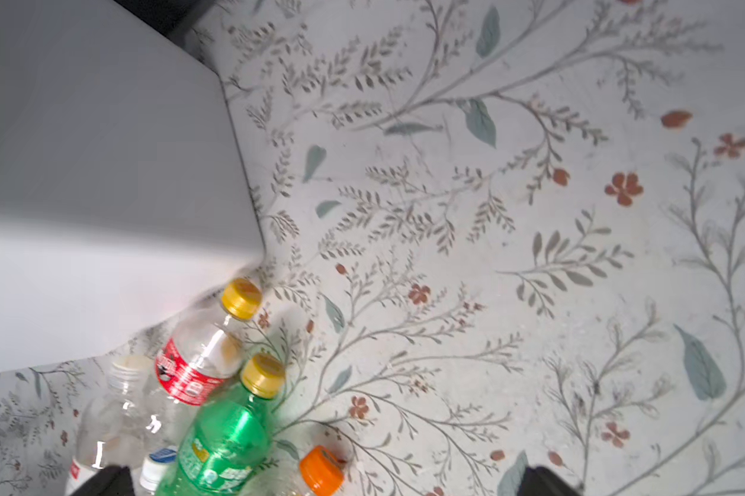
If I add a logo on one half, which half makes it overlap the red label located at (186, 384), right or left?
left
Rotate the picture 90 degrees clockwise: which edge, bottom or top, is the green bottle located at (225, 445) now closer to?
top
